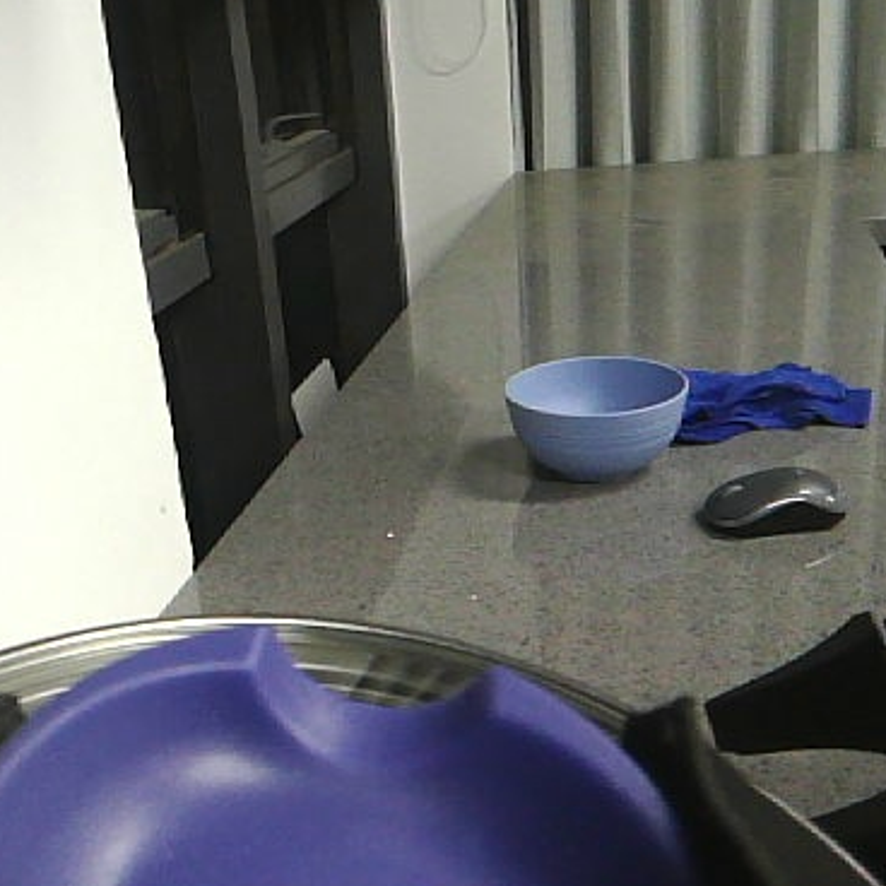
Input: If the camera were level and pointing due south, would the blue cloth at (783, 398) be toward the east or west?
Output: west
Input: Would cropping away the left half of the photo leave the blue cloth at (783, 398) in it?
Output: yes
